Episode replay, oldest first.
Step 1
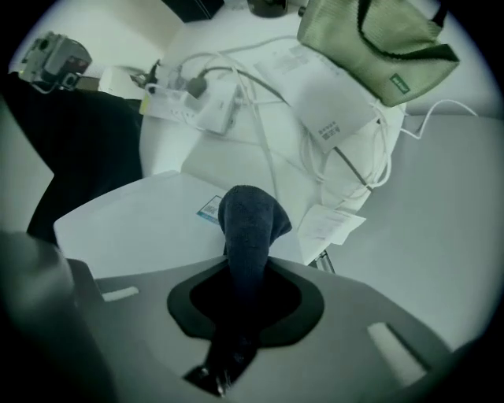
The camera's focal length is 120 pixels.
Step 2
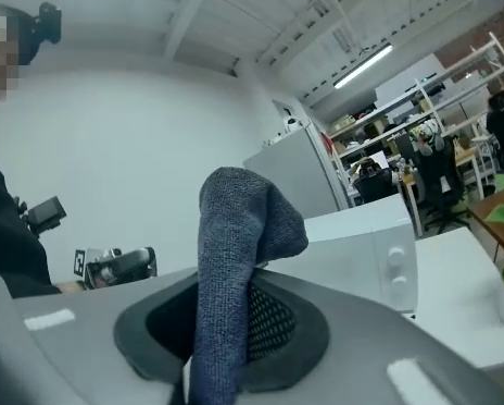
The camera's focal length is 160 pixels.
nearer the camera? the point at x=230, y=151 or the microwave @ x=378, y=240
microwave @ x=378, y=240
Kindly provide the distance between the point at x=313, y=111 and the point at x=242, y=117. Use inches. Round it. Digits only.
102
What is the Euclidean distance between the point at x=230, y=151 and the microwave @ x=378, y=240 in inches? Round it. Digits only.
47
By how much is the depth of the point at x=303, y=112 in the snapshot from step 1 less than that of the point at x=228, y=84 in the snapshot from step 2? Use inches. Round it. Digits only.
56
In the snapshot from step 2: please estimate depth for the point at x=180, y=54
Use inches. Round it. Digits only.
49
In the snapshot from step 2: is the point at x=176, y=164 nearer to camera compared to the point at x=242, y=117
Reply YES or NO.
YES
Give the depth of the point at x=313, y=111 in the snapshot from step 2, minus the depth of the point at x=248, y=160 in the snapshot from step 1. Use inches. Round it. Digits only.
122
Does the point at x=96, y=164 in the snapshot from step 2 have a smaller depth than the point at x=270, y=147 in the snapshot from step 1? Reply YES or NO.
NO
